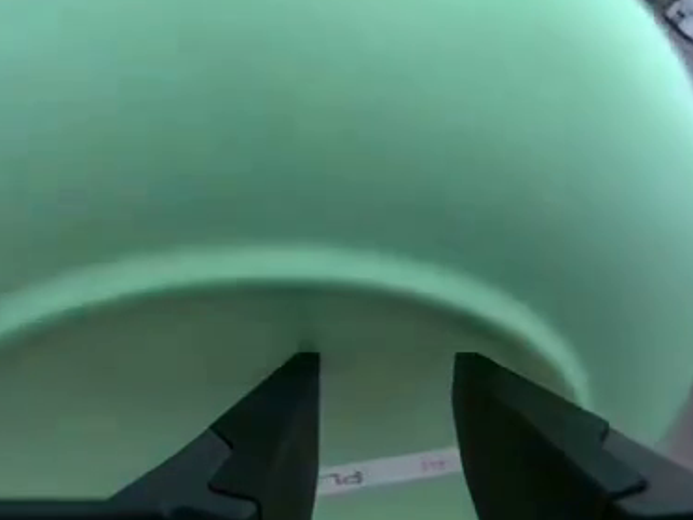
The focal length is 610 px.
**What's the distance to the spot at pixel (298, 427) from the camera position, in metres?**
The spot at pixel (298, 427) sits about 0.079 metres away.

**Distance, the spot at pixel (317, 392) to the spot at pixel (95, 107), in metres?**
They're about 0.055 metres apart.

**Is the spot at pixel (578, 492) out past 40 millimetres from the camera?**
Yes.

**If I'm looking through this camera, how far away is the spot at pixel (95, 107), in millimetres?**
About 87 millimetres from the camera.

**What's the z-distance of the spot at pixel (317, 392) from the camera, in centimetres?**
It's roughly 9.6 centimetres from the lens.

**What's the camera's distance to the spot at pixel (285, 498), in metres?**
I'd say 0.070 metres.

